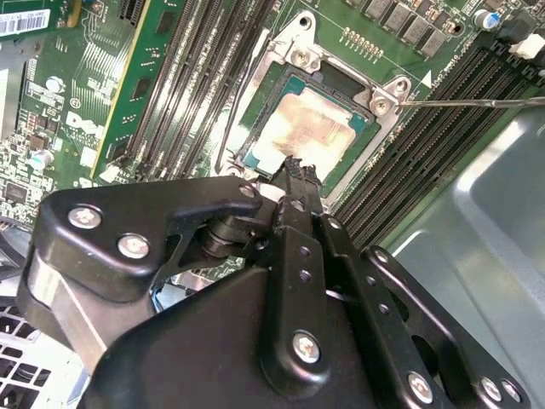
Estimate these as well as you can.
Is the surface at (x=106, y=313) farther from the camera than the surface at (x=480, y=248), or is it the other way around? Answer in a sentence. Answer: Between the surface at (x=106, y=313) and the surface at (x=480, y=248), the more distant from the lens is the surface at (x=480, y=248).
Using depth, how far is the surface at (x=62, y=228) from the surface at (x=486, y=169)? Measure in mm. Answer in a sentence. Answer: In the real scene, the surface at (x=62, y=228) and the surface at (x=486, y=169) are separated by 199 mm, point to point.
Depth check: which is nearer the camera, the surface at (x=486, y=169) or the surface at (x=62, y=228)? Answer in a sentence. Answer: Between the surface at (x=486, y=169) and the surface at (x=62, y=228), the one more in the foreground is the surface at (x=62, y=228).
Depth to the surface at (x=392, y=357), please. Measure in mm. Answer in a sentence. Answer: From the lens, the surface at (x=392, y=357) is about 69 mm away.
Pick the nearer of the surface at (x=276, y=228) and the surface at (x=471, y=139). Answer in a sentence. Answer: In this photo, of the surface at (x=276, y=228) and the surface at (x=471, y=139), the one closer to the camera is the surface at (x=276, y=228).
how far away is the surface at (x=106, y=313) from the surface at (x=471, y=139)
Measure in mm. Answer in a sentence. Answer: A string stretched from the surface at (x=471, y=139) to the surface at (x=106, y=313) would measure 189 mm.
